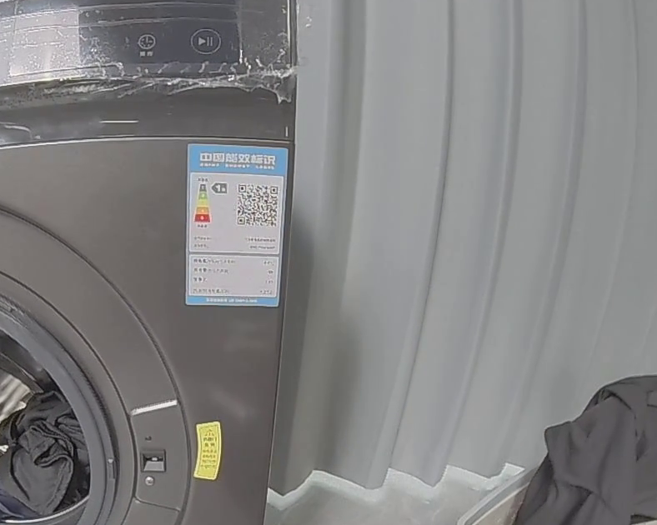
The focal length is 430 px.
Operator: Which of these is closer to the viewer: the spot at (21, 37) or the spot at (52, 405)?
Robot: The spot at (21, 37)
Operator: Next: depth of the spot at (446, 82) minus depth of the spot at (28, 499).
Robot: 54.4 cm
Operator: The spot at (514, 131) closer than the spot at (48, 0)? (Y/N)
Robot: N
Operator: How far away from the viewer does the spot at (443, 83) sit?
Robot: 91.1 cm
Operator: Report the point-to-point distance between the spot at (48, 0) and the spot at (446, 82).
Robot: 80.8 cm
